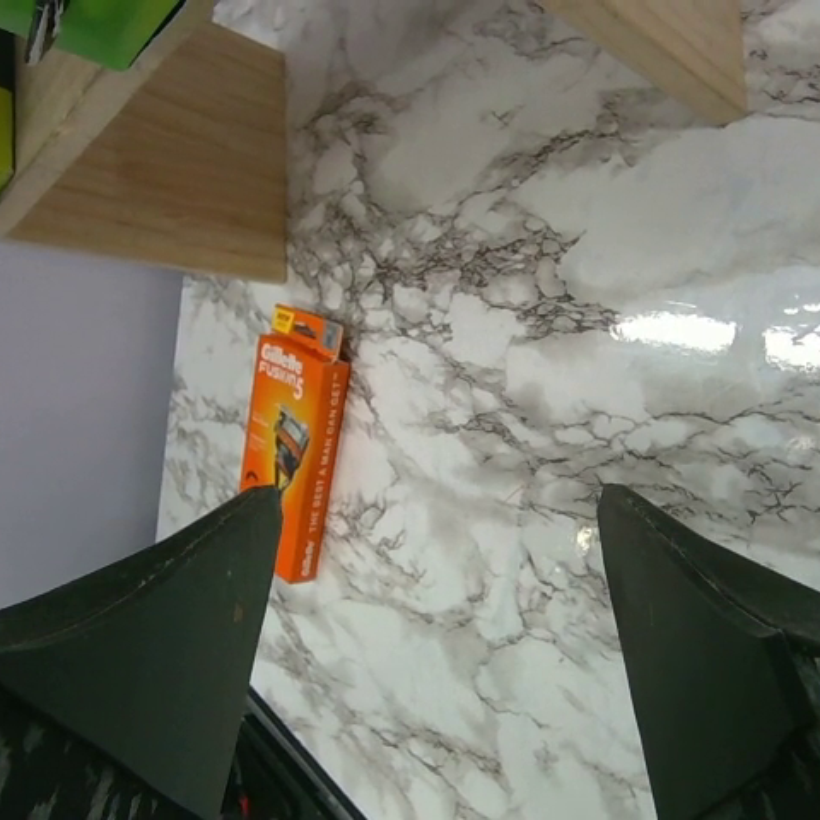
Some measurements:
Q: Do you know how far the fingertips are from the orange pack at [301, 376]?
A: 37.5cm
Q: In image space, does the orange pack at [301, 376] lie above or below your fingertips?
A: above
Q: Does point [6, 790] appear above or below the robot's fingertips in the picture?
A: below
